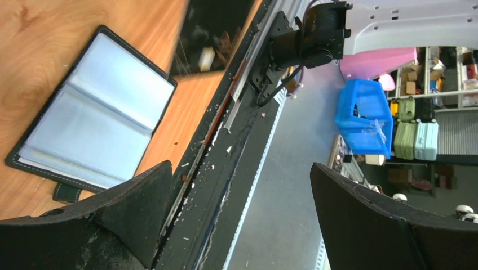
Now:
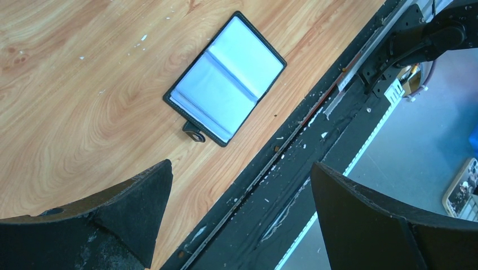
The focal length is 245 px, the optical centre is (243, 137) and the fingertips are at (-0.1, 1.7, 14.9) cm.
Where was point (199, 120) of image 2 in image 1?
[77, 177]
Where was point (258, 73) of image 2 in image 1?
[147, 100]
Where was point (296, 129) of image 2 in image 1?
[200, 150]
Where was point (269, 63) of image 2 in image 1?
[157, 86]
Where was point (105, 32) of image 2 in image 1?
out of view
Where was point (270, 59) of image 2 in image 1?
[157, 80]
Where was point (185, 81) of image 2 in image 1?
[41, 131]
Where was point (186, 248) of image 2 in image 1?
out of view
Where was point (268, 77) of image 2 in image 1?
[159, 103]
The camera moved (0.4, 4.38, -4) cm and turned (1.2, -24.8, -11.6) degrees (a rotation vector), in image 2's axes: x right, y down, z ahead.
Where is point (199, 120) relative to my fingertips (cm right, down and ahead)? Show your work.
In image 1: (77, 177)
Lens distortion: small
Corrected for the turn = (77, 177) rotated by (-1.2, 24.8, 11.6) degrees = (198, 156)
Disparity in y = 156 - 120 = 36 px
Pixels from centre = 156 - 137 = 19 px
Depth = (focal length · move down - pixels from centre · move ahead) / disparity = (245 · 4.38 - 19 · (-4)) / 36 = (1073.1 - (-76)) / 36 = 1149.1 / 36 = 31.9 cm
Right of the camera = (x - centre x) · depth / focal length = (199 - 243) · 31.9 / 245 = -5.7 cm
Down from the camera = (y - centre y) · depth / focal length = (120 - 137) · 31.9 / 245 = -2.2 cm
From the fingertips = (right, down, depth) - fingertips = (-5.7, -2.2, 31.9) - (-0.1, 1.7, 14.9) = (-5.6, -3.9, 17.0) cm
Between the fingers? no
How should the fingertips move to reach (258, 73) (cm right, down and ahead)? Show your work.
In image 1: (147, 100)
Lens distortion: small
Corrected for the turn = (147, 100) rotated by (-1.2, 24.8, 11.6) degrees = (265, 100)
Disparity in y = 100 - 73 = 27 px
Pixels from centre = 100 - 137 = -37 px
Depth = (focal length · move down - pixels from centre · move ahead) / disparity = (245 · 4.38 - (-37) · (-4)) / 27 = (1073.1 - 148) / 27 = 925.1 / 27 = 34.3 cm
Right of the camera = (x - centre x) · depth / focal length = (258 - 243) · 34.3 / 245 = 2.1 cm
Down from the camera = (y - centre y) · depth / focal length = (73 - 137) · 34.3 / 245 = -9.0 cm
From the fingertips = (right, down, depth) - fingertips = (2.1, -9.0, 34.3) - (-0.1, 1.7, 14.9) = (2.2, -10.7, 19.4) cm
Between the fingers? no
